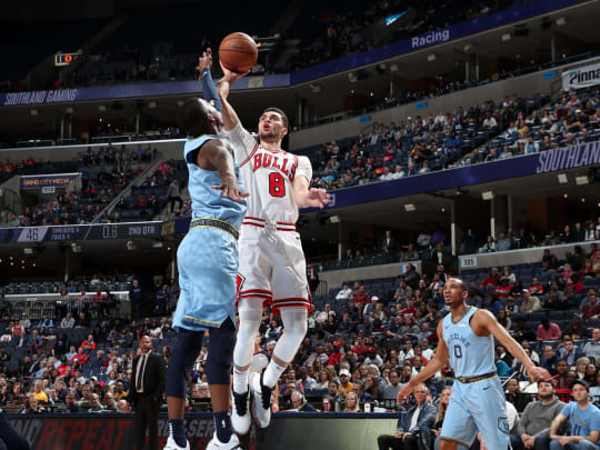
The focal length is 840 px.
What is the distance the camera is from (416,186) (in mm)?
27692

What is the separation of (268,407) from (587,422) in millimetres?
4993

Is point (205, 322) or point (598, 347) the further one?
point (598, 347)

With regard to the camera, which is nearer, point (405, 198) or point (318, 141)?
point (405, 198)

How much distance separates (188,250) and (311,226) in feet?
96.3

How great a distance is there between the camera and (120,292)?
33607mm

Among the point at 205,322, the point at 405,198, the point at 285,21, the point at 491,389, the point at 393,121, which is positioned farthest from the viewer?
the point at 285,21

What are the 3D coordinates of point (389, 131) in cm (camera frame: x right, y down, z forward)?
(355, -371, 3347)

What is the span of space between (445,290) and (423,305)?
1269cm

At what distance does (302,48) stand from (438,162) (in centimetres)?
1505

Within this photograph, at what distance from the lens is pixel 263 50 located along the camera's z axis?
41.0m

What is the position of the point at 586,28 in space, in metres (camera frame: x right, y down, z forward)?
(10.79, -7.42, 32.00)

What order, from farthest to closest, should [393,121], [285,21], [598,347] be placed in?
[285,21]
[393,121]
[598,347]

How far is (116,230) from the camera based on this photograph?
3497 centimetres

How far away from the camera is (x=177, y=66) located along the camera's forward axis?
4146 centimetres

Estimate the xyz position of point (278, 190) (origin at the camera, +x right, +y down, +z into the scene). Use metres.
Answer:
(-0.18, -0.29, 7.08)

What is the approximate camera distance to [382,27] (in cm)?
3835

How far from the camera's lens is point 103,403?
17.4 m

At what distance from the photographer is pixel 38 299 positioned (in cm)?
3518

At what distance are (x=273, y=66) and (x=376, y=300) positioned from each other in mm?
20691

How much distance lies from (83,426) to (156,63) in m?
33.9

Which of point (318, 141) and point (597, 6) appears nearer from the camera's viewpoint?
point (597, 6)

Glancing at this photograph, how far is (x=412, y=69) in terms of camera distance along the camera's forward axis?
1449 inches
